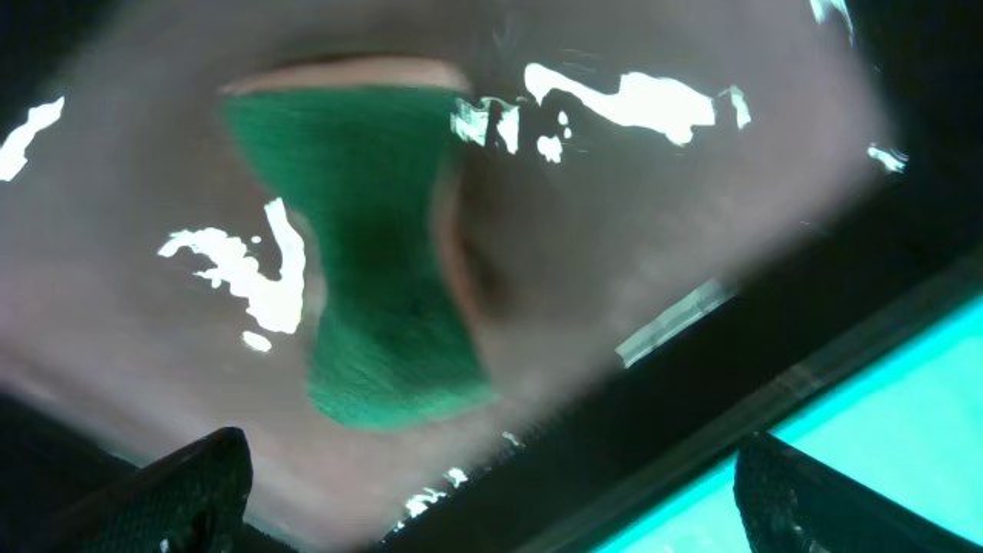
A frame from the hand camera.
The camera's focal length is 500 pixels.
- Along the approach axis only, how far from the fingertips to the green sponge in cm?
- In the pointing direction, the distance still to close between the jaws and the green sponge is 3.6 cm.
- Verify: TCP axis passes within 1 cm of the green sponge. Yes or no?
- No.
